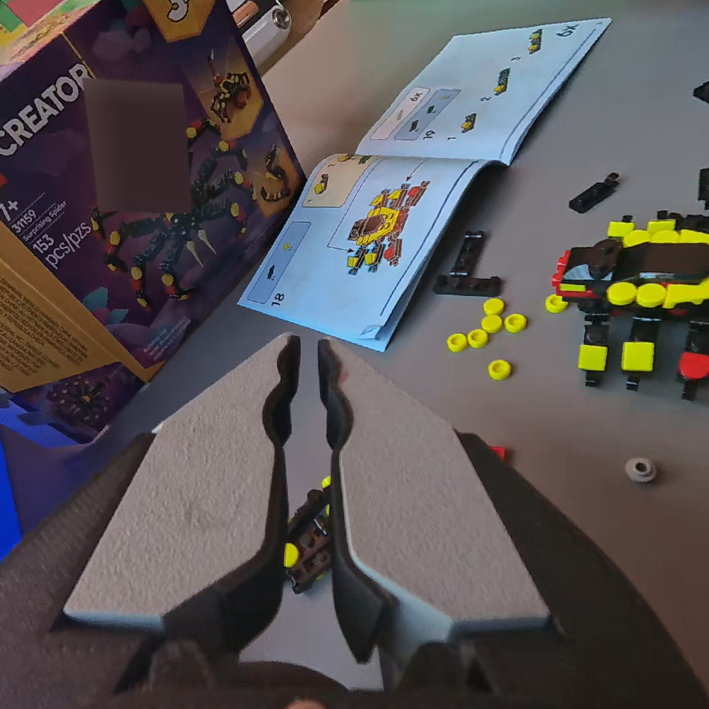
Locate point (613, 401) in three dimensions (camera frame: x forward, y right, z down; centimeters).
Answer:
(18.1, 8.9, 1.7)

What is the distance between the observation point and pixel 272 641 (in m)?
0.165

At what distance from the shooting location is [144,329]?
0.256 meters

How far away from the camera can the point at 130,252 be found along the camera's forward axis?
237mm

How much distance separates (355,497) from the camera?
81mm

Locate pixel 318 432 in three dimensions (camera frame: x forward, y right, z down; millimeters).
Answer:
(212, -17, 35)

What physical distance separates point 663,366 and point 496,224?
0.104 metres

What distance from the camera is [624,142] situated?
0.845 feet

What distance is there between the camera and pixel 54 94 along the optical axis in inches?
7.65

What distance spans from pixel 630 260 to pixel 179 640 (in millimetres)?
180

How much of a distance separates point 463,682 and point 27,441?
0.296m

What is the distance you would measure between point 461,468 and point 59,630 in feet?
0.215

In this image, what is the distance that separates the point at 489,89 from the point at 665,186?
13.5 cm

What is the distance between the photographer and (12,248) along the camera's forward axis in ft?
0.650

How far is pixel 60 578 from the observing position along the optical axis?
64 millimetres

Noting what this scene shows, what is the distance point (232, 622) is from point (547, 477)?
133mm

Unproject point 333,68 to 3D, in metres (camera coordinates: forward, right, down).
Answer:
(0.425, -0.020, -0.232)

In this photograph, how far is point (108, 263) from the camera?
231 millimetres
